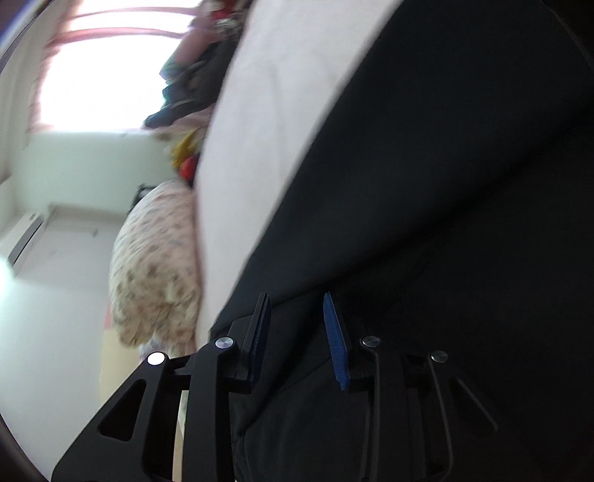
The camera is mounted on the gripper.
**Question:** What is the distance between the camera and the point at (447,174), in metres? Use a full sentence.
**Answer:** The estimated depth of the point at (447,174) from the camera is 0.083 metres.

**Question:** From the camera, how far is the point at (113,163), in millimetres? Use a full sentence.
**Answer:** The distance from the camera to the point at (113,163) is 1653 millimetres.

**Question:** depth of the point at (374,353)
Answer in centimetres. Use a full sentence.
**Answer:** The point at (374,353) sits 6.9 centimetres from the camera.

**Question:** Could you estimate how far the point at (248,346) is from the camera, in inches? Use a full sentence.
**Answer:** In camera coordinates, the point at (248,346) has a depth of 3.1 inches.

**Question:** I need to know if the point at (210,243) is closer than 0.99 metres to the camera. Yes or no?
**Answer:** yes

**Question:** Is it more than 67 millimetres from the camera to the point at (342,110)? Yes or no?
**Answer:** yes

